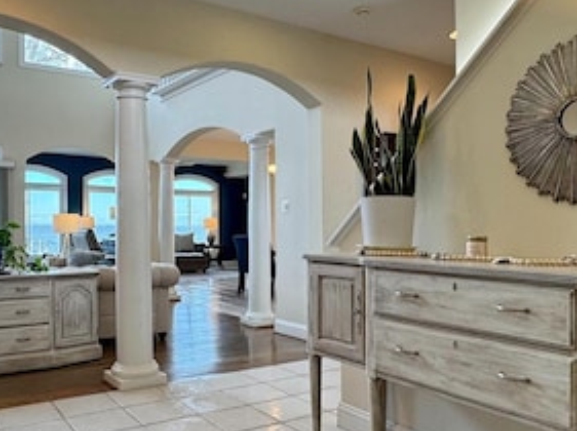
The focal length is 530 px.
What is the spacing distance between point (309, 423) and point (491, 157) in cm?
182

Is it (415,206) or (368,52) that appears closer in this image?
(415,206)

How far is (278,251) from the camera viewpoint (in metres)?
5.87

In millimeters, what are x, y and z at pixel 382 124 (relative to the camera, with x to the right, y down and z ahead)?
(930, -923, 5409)

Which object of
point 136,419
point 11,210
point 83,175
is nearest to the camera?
point 136,419

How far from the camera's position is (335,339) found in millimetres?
2371

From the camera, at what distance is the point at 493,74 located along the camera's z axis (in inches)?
95.5

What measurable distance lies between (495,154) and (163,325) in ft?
12.9

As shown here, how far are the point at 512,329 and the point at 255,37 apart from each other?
10.7 feet

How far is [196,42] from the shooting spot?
389cm

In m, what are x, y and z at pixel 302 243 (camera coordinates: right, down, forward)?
(0.13, 0.28, 5.45)

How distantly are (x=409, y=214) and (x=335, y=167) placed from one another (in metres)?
2.74

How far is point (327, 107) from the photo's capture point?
4847 millimetres

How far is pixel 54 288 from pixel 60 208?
6882 mm

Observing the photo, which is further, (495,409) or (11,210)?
(11,210)

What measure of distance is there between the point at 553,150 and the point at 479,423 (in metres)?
1.21

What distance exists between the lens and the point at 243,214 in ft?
47.9

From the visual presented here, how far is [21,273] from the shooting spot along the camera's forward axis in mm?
4396

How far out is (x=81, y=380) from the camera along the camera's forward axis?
13.1ft

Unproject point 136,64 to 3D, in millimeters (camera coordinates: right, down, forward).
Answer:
(-1075, -1056, 3630)

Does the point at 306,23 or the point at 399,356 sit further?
the point at 306,23

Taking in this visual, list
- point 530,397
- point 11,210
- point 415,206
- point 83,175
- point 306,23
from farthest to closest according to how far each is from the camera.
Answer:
point 83,175
point 11,210
point 306,23
point 415,206
point 530,397

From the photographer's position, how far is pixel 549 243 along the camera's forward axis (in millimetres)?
2220
